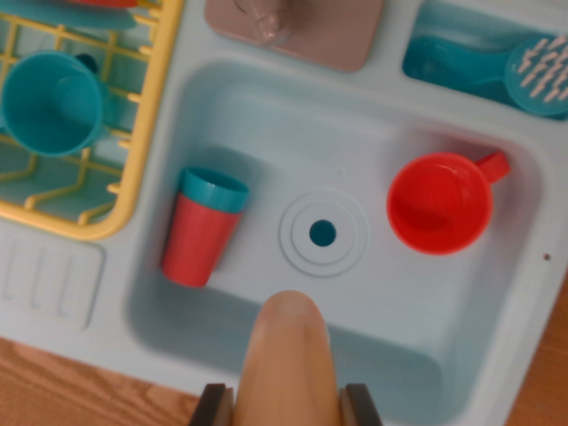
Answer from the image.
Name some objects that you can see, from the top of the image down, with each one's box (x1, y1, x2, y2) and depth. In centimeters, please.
- toy sink: [0, 0, 568, 426]; 35.3 cm
- yellow dish rack: [0, 0, 185, 241]; 34.5 cm
- teal brush: [403, 36, 568, 116]; 27.2 cm
- teal cup: [0, 51, 110, 156]; 34.5 cm
- red cup: [387, 152, 510, 255]; 34.5 cm
- red and teal cup: [162, 168, 249, 288]; 31.9 cm
- red cup: [162, 193, 241, 288]; 32.6 cm

